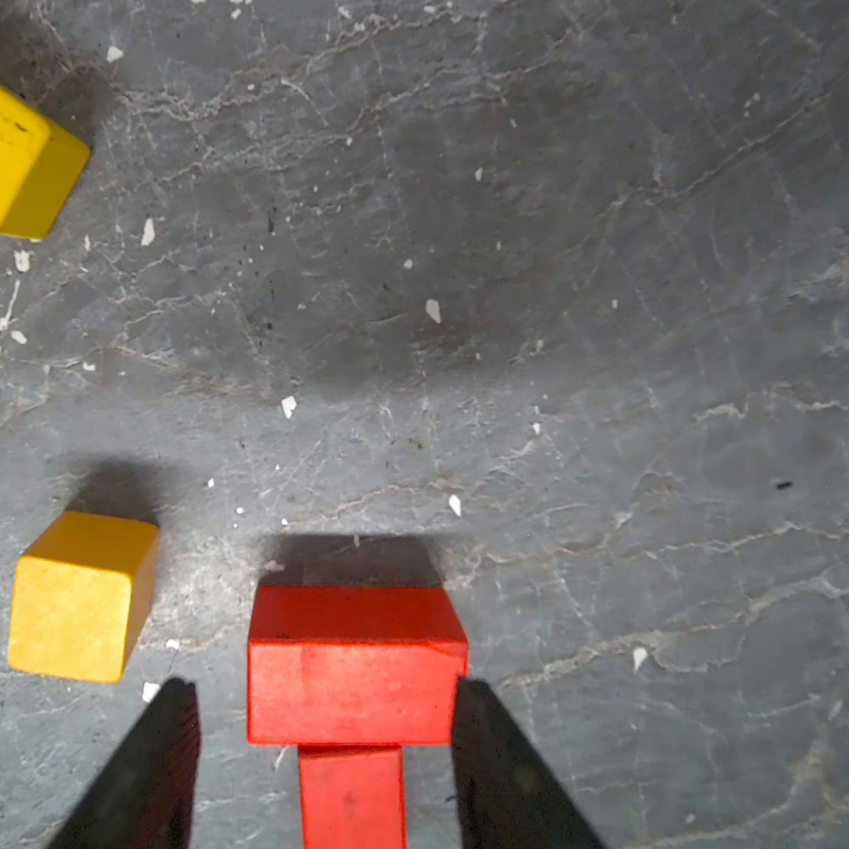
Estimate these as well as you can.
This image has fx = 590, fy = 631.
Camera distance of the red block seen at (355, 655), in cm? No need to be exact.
16 centimeters from the camera.
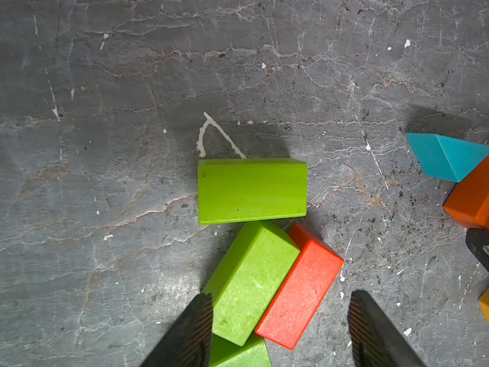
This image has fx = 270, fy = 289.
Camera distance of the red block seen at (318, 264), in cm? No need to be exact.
16 centimeters from the camera.
